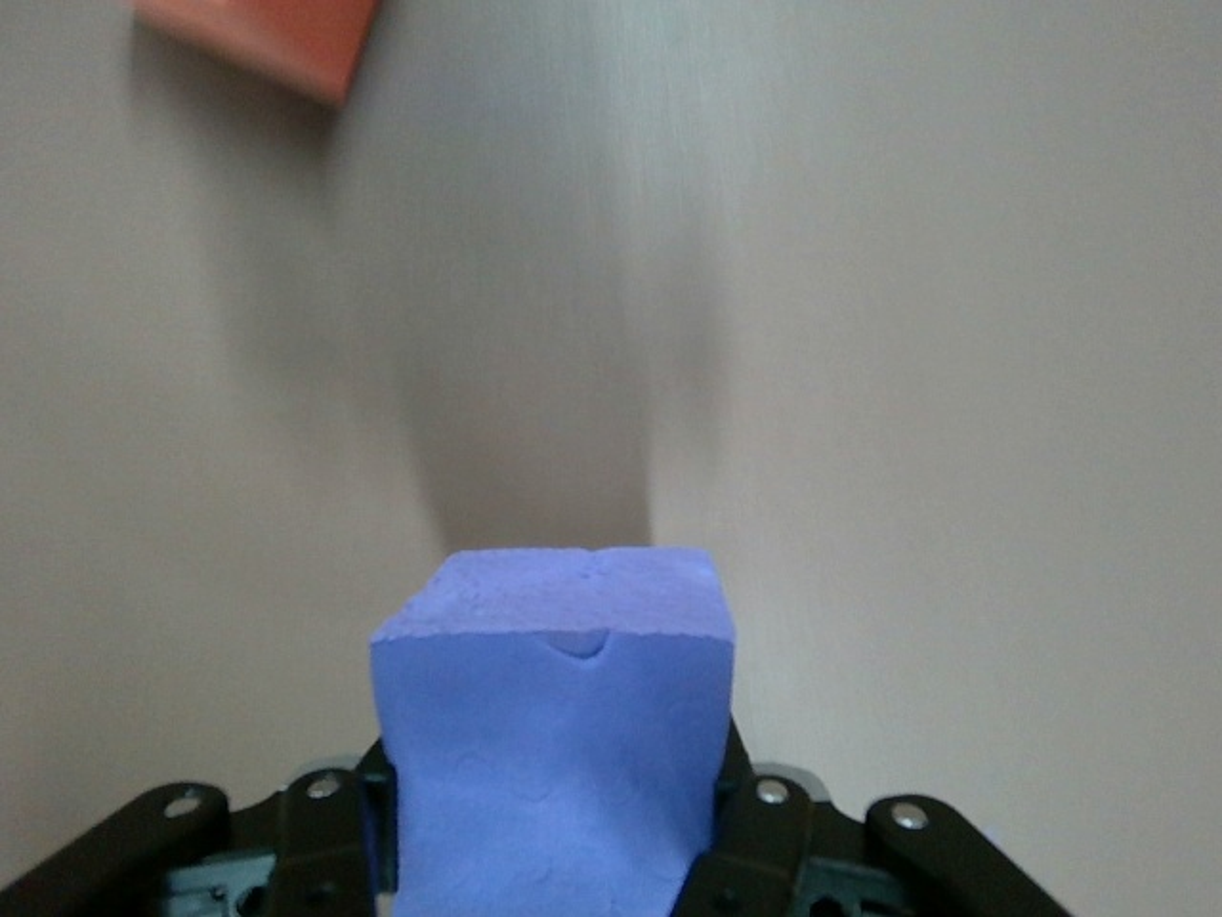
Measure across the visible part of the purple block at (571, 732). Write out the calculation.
Physical size ≈ 5.5 cm
Edges: (382, 732), (726, 732)
Size in pixels = 726 - 382 = 344 px
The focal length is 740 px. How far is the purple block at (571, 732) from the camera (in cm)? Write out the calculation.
Depth = focal length * physical size / size in pixels = 740 * 5.5 / 344 = 11.8 cm
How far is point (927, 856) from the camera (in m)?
0.098
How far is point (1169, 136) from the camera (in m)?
0.208
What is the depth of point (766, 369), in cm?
21.9
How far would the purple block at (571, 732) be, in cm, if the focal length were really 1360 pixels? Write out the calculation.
Depth = focal length * physical size / size in pixels = 1360 * 5.5 / 344 = 21.7 cm
